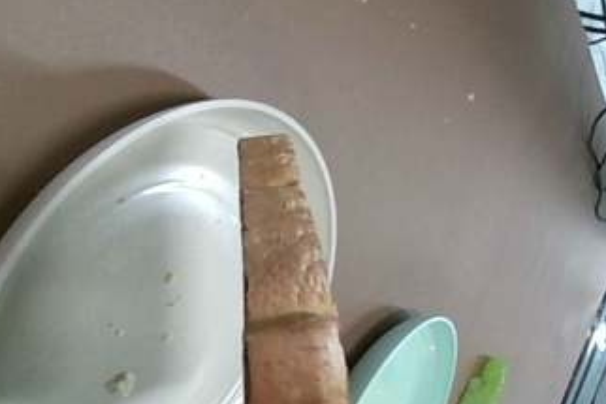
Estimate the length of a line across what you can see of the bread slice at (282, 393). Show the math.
Actual span ~ 1.7 cm
Edges: (247, 395), (347, 390)
Span in the image = sqrt((347 - 247)**2 + (395 - 390)**2) = 100 px
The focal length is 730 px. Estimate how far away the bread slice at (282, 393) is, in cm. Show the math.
Depth = focal length * actual span / span in the image = 730 * 1.7 / 100 = 12.4 cm
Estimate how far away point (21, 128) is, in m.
0.22
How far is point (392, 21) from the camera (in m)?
0.39
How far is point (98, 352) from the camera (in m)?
0.27
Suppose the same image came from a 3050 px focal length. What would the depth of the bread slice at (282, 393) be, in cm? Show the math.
Depth = focal length * actual span / span in the image = 3050 * 1.7 / 100 = 51.9 cm
